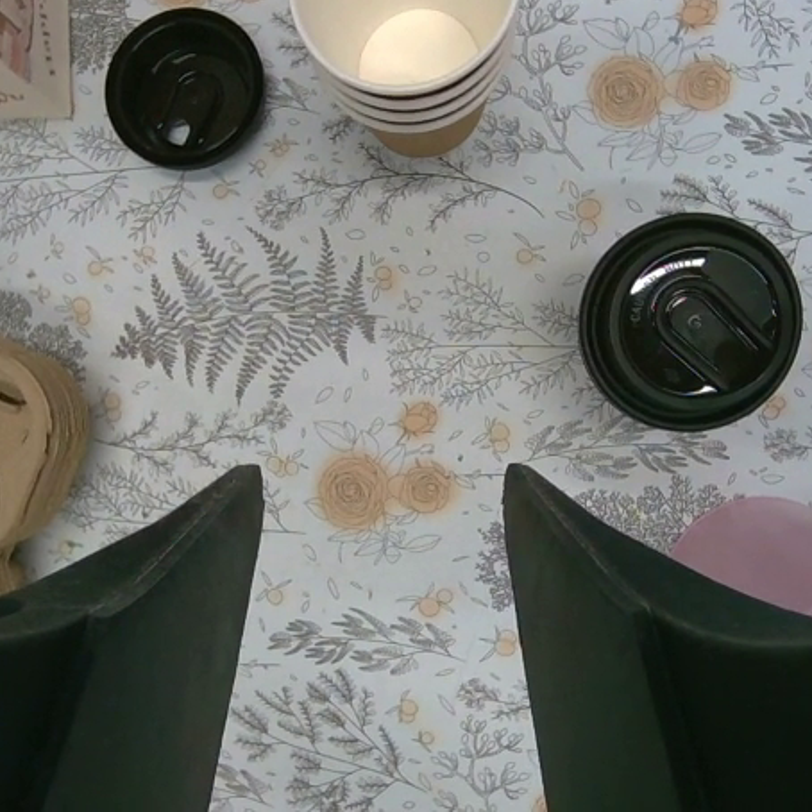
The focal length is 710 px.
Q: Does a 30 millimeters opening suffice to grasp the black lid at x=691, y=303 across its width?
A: No.
